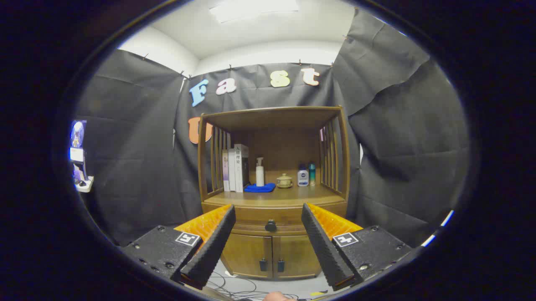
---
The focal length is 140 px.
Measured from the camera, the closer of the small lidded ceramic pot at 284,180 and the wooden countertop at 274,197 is the wooden countertop.
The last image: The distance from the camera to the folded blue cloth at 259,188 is 64 cm.
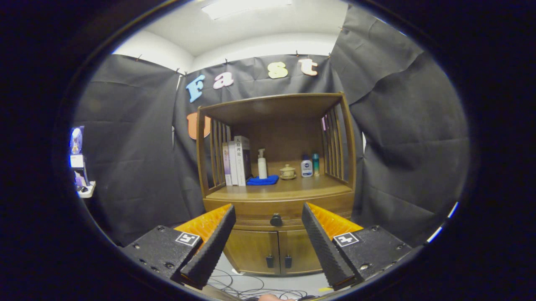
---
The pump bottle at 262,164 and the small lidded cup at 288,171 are 14 cm apart.
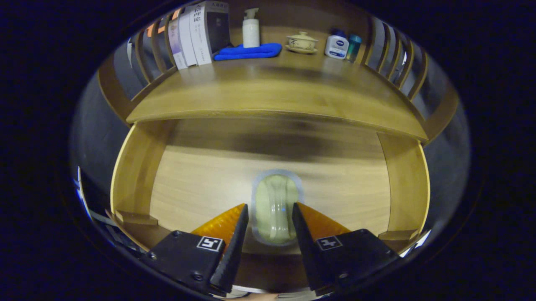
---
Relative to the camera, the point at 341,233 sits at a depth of 7 cm.
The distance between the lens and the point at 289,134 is 25 cm.
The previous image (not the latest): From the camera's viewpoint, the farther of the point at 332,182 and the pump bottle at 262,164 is the pump bottle at 262,164.
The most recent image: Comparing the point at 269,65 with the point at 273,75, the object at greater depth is the point at 269,65.
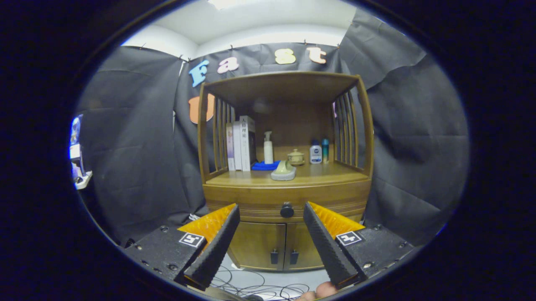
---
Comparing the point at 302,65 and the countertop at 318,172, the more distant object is the point at 302,65.
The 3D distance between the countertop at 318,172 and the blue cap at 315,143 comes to 23 cm.
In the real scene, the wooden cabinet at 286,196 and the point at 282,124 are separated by 47 cm, point to point.
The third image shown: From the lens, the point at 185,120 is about 27 cm away.
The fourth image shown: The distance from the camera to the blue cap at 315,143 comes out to 66 cm.
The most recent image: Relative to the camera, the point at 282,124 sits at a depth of 70 cm.
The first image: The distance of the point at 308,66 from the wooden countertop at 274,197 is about 172 cm.
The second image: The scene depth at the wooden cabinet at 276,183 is 62 cm.
